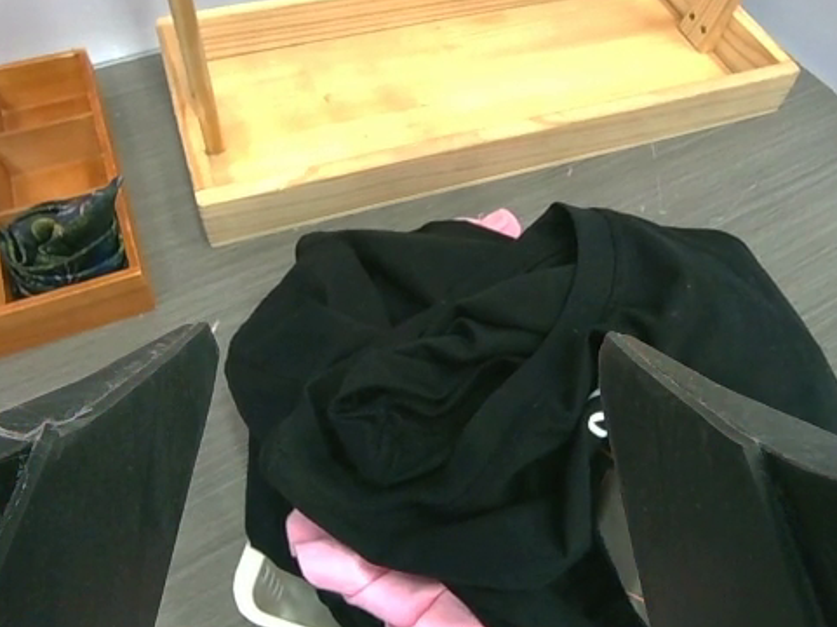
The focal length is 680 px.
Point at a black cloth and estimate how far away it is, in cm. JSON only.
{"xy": [413, 375], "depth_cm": 28.7}
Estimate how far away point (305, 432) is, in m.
0.290
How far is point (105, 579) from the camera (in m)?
0.098
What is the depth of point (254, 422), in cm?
34.3
